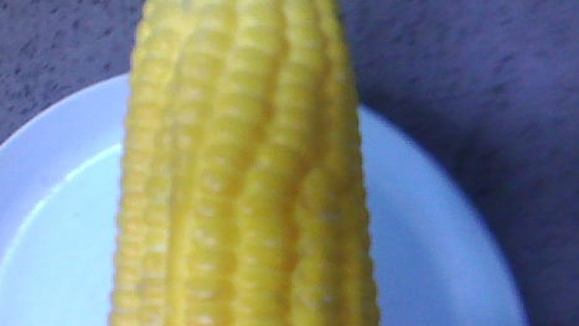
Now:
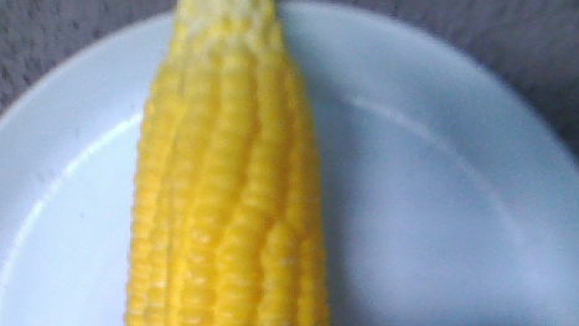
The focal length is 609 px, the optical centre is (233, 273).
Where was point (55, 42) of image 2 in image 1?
[72, 66]
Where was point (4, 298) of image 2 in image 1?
[2, 276]
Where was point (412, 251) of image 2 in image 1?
hidden
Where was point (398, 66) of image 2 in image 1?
hidden
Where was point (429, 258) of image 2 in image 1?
hidden
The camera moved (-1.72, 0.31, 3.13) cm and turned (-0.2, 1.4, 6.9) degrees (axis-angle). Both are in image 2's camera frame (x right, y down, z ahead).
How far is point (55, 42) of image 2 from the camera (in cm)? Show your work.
In image 1: (72, 66)
Lens distortion: small
With the camera's turn undone = (72, 66) rotated by (0.2, -1.4, -6.9) degrees = (32, 84)
Parallax in y = 84 - 42 = 42 px
Pixels from centre = 84 - 273 = -189 px
Depth = (focal length × move down - pixels from centre × move ahead) / parallax = (609 × 0.31 - (-189) × 3.13) / 42 = (188.79 - (-591.57)) / 42 = 780.36 / 42 = 18.6 cm
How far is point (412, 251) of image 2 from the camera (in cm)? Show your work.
In image 1: hidden, so can't triangulate
Depth ≈ 15.6 cm
